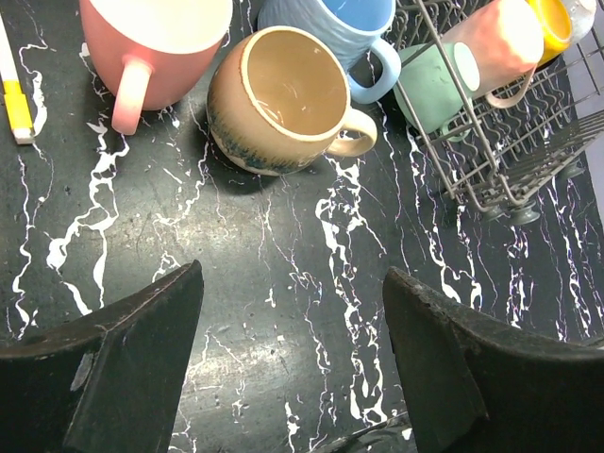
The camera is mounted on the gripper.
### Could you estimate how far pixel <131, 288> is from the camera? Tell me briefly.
Roughly 26.5cm.

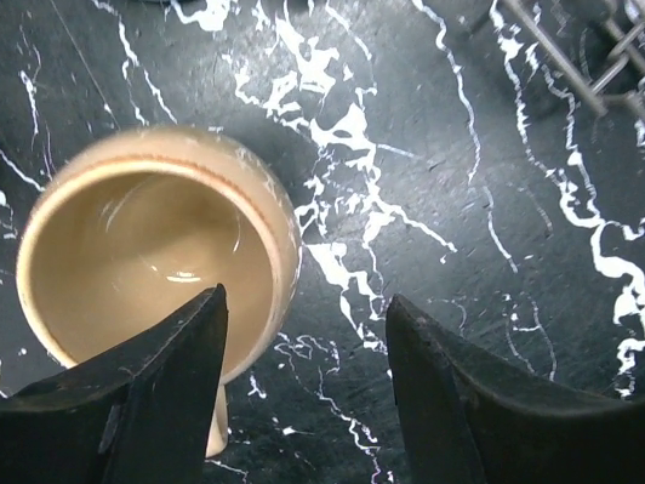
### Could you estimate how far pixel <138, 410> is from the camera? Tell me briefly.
Roughly 7.5cm.

